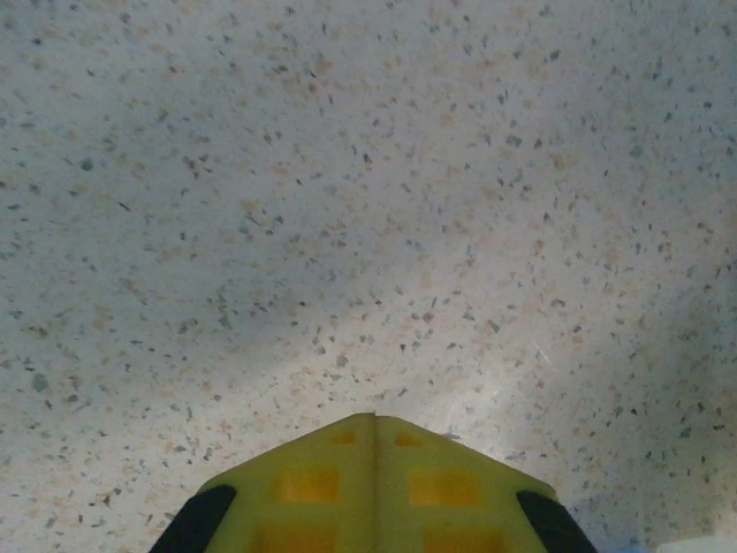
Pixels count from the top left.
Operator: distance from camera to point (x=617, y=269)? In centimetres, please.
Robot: 14.1
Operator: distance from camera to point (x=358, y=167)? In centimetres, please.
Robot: 13.0
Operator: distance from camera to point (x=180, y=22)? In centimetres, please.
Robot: 12.2
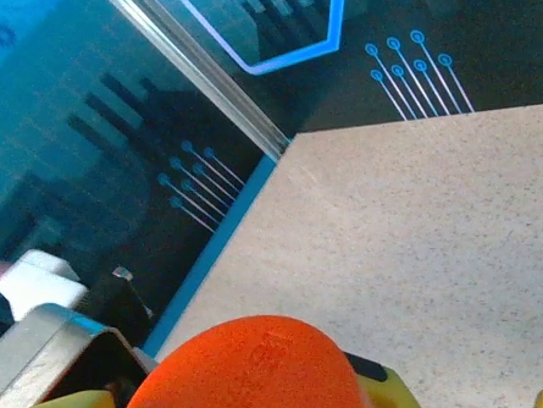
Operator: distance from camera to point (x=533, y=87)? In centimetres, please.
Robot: 52.0
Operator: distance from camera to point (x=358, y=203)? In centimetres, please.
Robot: 65.1
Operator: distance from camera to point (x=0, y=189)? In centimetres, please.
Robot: 70.8
